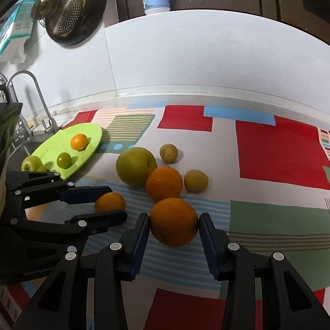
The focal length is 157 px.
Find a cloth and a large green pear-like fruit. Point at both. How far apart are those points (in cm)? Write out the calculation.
Cloth: pixel (281, 152), depth ≈ 22.1 cm
Large green pear-like fruit: pixel (136, 166), depth ≈ 17.0 cm
Offset across the image ≈ 22.7 cm
Depth offset = 22.1 - 17.0 = 5.1 cm
Distance = sqrt(offset across the image^2 + depth offset^2) = sqrt(22.7^2 + 5.1^2) = 23.3 cm
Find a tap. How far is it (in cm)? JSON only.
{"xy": [54, 126], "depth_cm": 37.6}
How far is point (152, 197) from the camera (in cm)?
16.5
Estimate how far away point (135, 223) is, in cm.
16.3
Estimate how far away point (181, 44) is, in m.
0.25
